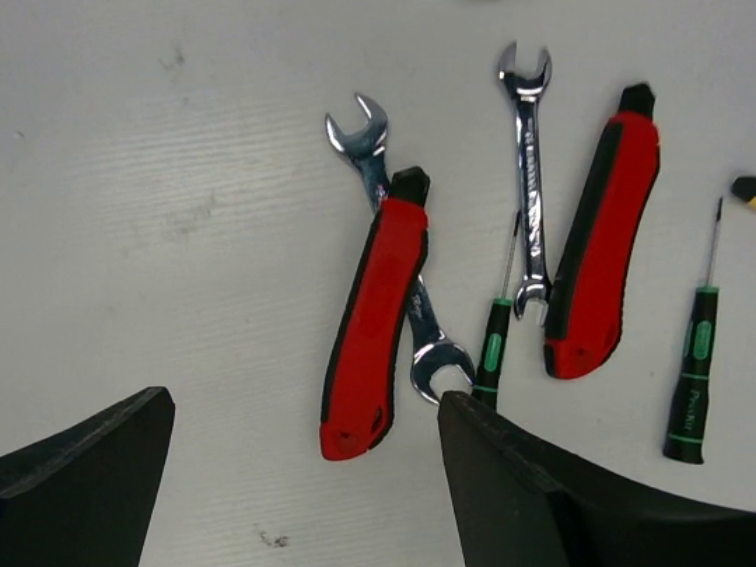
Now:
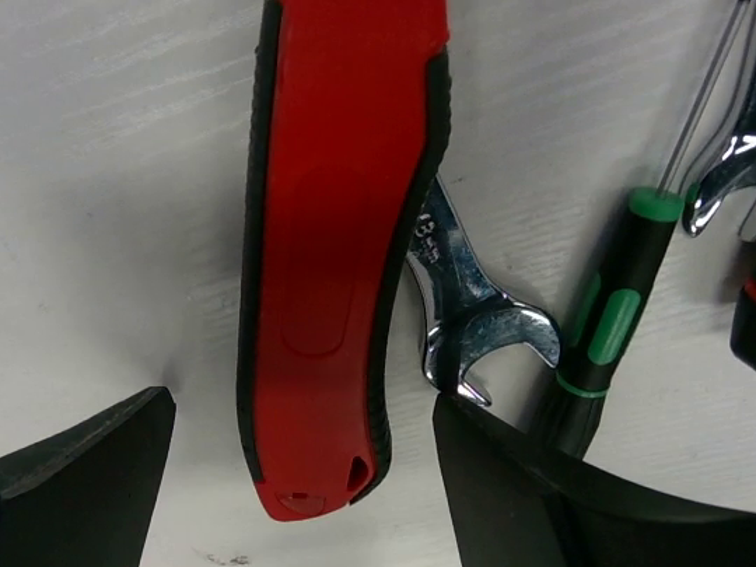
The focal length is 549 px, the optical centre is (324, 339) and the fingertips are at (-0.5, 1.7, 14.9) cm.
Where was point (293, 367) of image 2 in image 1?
[359, 341]
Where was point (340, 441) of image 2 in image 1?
[372, 394]
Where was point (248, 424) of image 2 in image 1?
[332, 370]
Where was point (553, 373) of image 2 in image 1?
[471, 382]
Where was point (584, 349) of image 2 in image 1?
[482, 364]
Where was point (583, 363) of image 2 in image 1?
[483, 373]
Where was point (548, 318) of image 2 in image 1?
[466, 352]
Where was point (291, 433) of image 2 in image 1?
[351, 383]
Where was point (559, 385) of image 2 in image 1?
[474, 388]
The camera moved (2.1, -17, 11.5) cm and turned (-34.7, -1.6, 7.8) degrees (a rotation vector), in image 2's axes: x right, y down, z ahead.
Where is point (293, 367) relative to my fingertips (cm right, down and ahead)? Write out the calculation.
In image 1: (359, 341)
Lens distortion: small
With the camera's turn undone = (359, 341) rotated by (34.7, 1.6, -7.8) degrees = (357, -45)
Parallax in y = -45 - 367 = -412 px
Pixels from centre = -45 - 339 = -384 px
Depth = (focal length · move down - pixels from centre · move ahead) / parallax = (549 · (-17) - (-384) · 11.5) / (-412) = (-9333 - (-4416)) / (-412) = -4917 / (-412) = 11.9 cm
Right of the camera = (x - centre x) · depth / focal length = (293 - 324) · 11.9 / 549 = -0.7 cm
Down from the camera = (y - centre y) · depth / focal length = (367 - 339) · 11.9 / 549 = 0.6 cm
Offset = (right, down, depth) - fingertips = (-0.7, 0.6, 11.9) - (-0.5, 1.7, 14.9) = (-0.2, -1.1, -3.0) cm
Between the fingers? no
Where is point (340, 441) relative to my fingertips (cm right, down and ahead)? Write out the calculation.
In image 1: (372, 394)
Lens distortion: small
With the camera's turn undone = (372, 394) rotated by (34.7, 1.6, -7.8) degrees = (378, 26)
Parallax in y = 26 - 441 = -415 px
Pixels from centre = 26 - 339 = -313 px
Depth = (focal length · move down - pixels from centre · move ahead) / parallax = (549 · (-17) - (-313) · 11.5) / (-415) = (-9333 - (-3599.5)) / (-415) = -5733.5 / (-415) = 13.8 cm
Right of the camera = (x - centre x) · depth / focal length = (340 - 324) · 13.8 / 549 = 0.4 cm
Down from the camera = (y - centre y) · depth / focal length = (441 - 339) · 13.8 / 549 = 2.6 cm
Offset = (right, down, depth) - fingertips = (0.4, 2.6, 13.8) - (-0.5, 1.7, 14.9) = (0.9, 0.9, -1.1) cm
Between the fingers? yes
